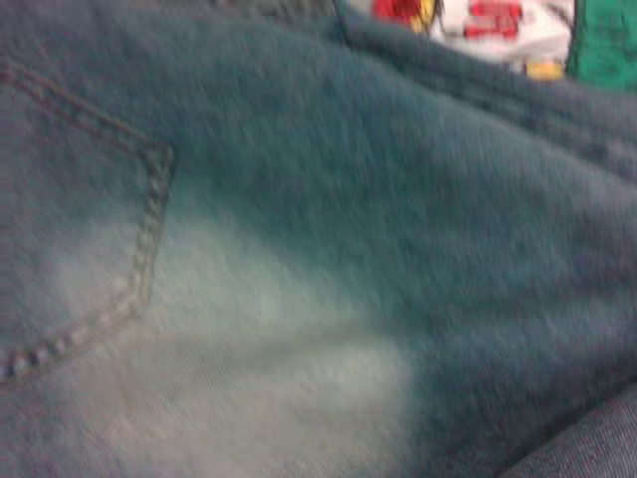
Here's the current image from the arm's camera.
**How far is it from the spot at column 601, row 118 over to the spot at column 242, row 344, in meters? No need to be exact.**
0.15

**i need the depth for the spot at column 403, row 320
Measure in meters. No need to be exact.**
0.21

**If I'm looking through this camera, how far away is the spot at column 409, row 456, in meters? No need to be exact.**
0.20

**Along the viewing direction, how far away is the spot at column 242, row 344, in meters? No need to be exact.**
0.21

